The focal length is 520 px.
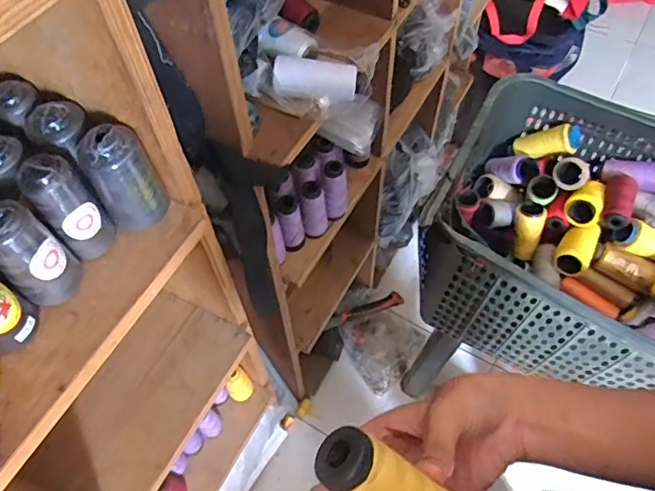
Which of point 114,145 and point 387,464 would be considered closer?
point 387,464

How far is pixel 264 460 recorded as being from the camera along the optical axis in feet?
4.172

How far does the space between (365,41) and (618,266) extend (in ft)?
1.827

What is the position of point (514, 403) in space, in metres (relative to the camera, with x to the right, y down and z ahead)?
(0.123, 0.104, 0.345)

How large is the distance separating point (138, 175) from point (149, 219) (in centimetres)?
5.6

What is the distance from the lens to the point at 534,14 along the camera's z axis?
1.362m

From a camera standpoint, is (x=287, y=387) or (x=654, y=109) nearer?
(x=287, y=387)

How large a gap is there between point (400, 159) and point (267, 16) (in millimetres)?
653

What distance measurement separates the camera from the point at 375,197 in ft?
3.880

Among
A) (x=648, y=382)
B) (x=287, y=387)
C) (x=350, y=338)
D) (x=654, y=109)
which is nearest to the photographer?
(x=648, y=382)

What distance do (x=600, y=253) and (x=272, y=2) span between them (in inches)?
26.18

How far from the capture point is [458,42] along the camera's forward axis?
1113 mm

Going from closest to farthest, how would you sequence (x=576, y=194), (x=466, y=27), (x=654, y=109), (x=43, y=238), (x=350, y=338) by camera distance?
(x=43, y=238) < (x=576, y=194) < (x=466, y=27) < (x=350, y=338) < (x=654, y=109)

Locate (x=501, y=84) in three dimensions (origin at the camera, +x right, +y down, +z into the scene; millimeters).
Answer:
(289, -267, 870)

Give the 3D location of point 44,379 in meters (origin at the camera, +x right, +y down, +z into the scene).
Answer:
(-0.243, 0.115, 0.445)

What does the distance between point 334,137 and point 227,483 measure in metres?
0.748

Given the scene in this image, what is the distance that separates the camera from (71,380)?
17.57 inches

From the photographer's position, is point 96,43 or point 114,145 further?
point 114,145

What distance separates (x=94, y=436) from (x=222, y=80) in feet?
1.729

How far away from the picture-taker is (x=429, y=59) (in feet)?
3.478

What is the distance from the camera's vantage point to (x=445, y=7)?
1007 mm

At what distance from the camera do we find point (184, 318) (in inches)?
32.09

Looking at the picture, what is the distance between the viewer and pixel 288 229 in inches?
33.01
